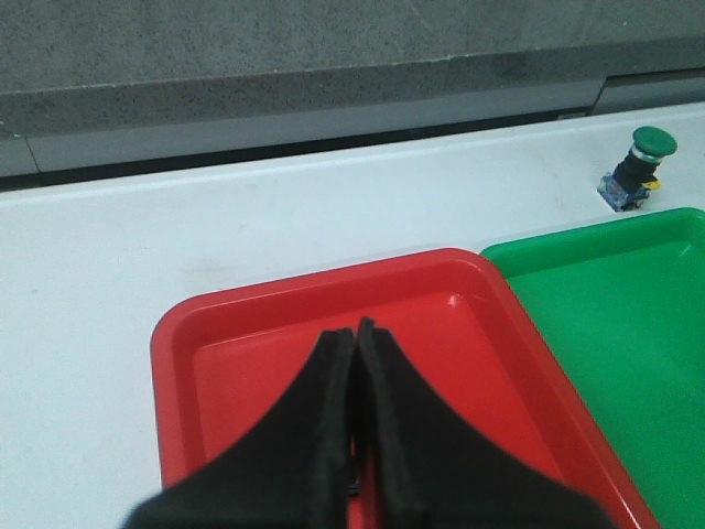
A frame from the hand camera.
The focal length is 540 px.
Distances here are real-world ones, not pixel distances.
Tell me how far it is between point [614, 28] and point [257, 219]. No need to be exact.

That's roughly 43 cm.

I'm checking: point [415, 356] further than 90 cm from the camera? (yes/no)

no

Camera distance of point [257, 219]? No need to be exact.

It's 48 cm away.

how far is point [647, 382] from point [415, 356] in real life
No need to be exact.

Roughly 17 cm in a straight line.

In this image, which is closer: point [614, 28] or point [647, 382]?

Point [647, 382] is in front.

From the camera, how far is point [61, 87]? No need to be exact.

Depth: 42 cm.

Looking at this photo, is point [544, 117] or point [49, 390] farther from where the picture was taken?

It's point [544, 117].

